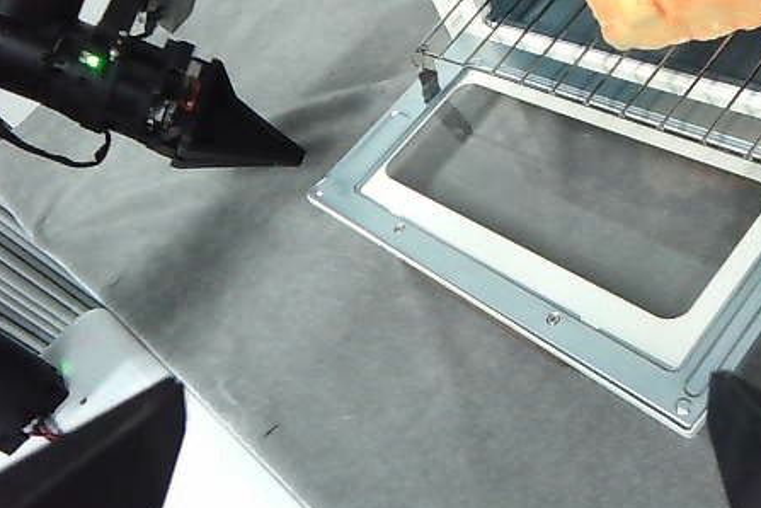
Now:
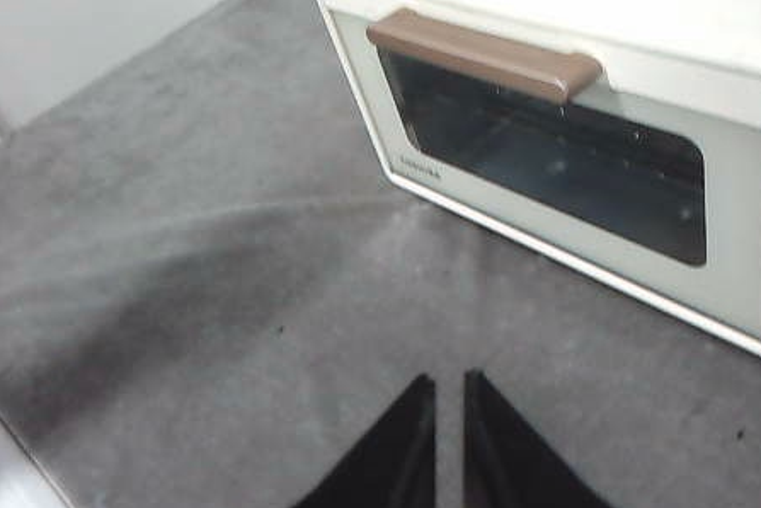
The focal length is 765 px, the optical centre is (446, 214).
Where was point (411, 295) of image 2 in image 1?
[493, 165]
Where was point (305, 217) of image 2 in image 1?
[379, 100]
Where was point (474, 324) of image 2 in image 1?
[561, 186]
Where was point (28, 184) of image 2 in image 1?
hidden
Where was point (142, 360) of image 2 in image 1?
[242, 255]
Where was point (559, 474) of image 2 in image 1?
on the gripper
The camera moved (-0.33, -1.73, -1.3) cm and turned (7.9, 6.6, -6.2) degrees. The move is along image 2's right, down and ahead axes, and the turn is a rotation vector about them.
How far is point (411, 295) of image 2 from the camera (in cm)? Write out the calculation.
Match in image 1: (493, 165)
Lens distortion: small
Without the rotation = (493, 165) rotated by (-7.9, -6.6, 6.2) degrees = (404, 271)
Shift in y = 271 - 295 = -24 px
Pixels from centre = 271 - 214 = 57 px
Depth = (focal length · move down - pixels from centre · move ahead) / shift = (765 · (-1.73) - 57 · (-1.3)) / (-24) = (-1323.45 - (-74.1)) / (-24) = -1249.35 / (-24) = 52.1 cm
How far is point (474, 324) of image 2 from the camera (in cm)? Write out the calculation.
Match in image 1: (561, 186)
Lens distortion: small
Without the rotation = (561, 186) rotated by (-7.9, -6.6, 6.2) degrees = (469, 299)
Shift in y = 299 - 324 = -25 px
Pixels from centre = 299 - 214 = 85 px
Depth = (focal length · move down - pixels from centre · move ahead) / shift = (765 · (-1.73) - 85 · (-1.3)) / (-25) = (-1323.45 - (-110.5)) / (-25) = -1212.95 / (-25) = 48.5 cm
